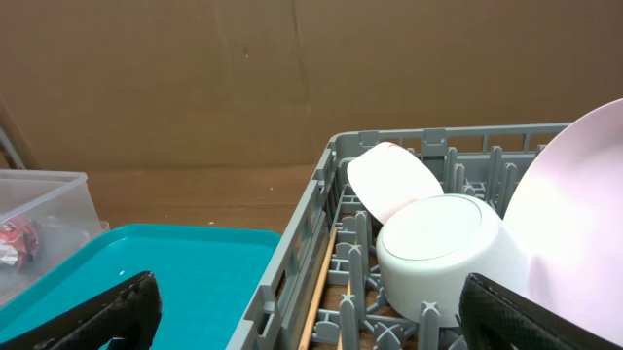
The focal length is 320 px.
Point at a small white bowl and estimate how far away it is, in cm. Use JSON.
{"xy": [444, 239], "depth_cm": 22.5}
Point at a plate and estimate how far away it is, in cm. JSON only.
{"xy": [563, 219], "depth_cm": 23.6}
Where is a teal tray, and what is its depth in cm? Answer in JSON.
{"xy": [206, 262], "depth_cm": 40.1}
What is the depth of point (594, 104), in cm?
49.2
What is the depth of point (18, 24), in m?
0.654
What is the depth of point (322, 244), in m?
0.361
